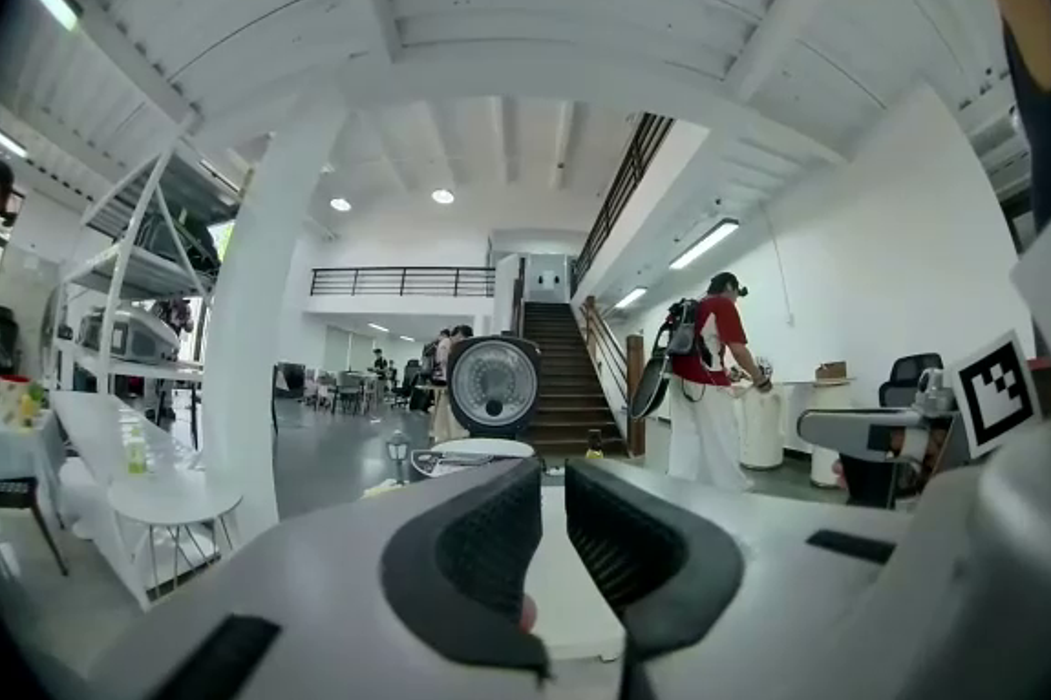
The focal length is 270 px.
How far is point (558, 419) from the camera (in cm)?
324.1
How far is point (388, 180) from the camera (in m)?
5.259
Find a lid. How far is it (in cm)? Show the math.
Position in the image: (492, 392)
Opposite edges: (446, 385), (538, 385)
Size in the image = 538 - 446 = 92 px
Real size ≈ 25.5 cm
Depth = focal length × real size / size in the image = 270 × 25.5 / 92 = 74.8 cm
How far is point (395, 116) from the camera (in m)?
3.723
